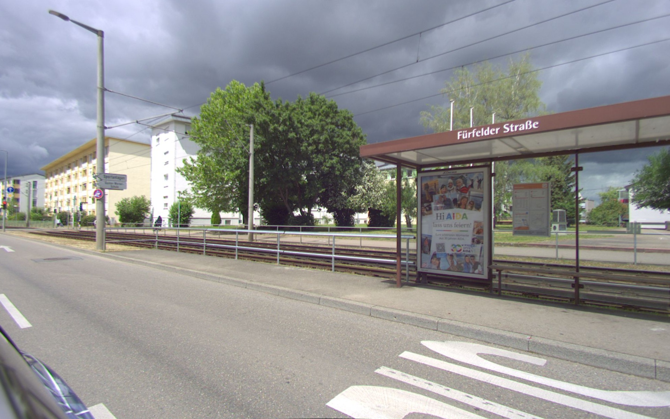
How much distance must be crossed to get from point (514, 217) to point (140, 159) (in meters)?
66.1

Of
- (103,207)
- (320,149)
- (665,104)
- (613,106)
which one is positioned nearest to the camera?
(665,104)

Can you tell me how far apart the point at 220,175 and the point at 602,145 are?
2459cm

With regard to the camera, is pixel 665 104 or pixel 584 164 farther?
pixel 584 164

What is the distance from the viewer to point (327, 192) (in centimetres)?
3231

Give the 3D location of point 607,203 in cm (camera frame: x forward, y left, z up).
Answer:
(4769, -3798, 65)

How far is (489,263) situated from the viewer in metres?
5.82

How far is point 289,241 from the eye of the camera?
21.2m

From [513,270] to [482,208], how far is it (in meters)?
1.09

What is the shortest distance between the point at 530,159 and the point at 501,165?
0.46 meters

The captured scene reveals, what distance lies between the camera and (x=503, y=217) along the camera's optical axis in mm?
5825

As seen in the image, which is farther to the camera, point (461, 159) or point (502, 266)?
point (461, 159)

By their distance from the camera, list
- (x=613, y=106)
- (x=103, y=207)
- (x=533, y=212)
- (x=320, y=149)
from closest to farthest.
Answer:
(x=613, y=106), (x=533, y=212), (x=320, y=149), (x=103, y=207)

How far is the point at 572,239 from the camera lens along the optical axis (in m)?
18.0

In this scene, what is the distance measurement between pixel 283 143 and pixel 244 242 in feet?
25.1

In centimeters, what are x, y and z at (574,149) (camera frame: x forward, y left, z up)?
(518, -363, 84)

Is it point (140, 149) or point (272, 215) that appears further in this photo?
point (140, 149)

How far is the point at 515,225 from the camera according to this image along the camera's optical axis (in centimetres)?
561

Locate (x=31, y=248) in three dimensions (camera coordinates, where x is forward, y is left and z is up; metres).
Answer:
(17.89, 15.34, -1.99)

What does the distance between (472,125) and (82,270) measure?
1063cm

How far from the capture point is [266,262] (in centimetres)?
1192

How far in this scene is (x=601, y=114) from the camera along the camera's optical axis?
12.0 ft

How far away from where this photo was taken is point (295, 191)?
102 ft
